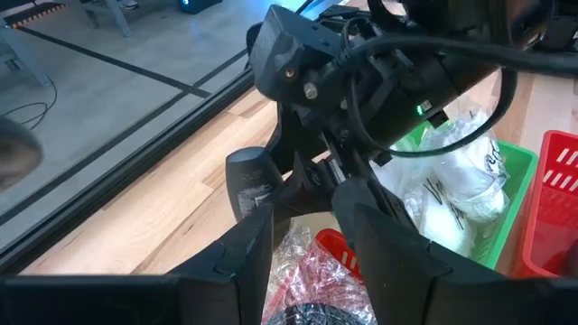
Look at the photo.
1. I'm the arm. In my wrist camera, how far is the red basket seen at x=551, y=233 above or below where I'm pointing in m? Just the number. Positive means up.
-0.086
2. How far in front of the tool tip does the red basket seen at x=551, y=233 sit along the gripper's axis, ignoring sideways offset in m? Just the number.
0.120
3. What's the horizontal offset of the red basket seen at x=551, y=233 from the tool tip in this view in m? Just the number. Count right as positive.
+0.216
